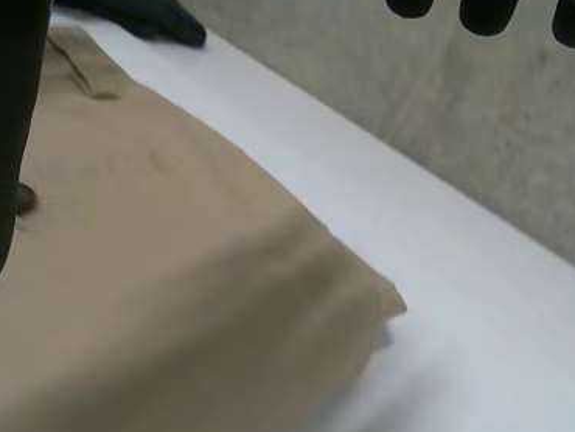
The segment joining the surface at (x=415, y=106) and the surface at (x=292, y=132) has a length of 0.157 m.
The picture puts the surface at (x=372, y=62) at a depth of 0.675 m.
Between the surface at (x=415, y=327) and the surface at (x=45, y=142), the more distant from the lens is the surface at (x=415, y=327).
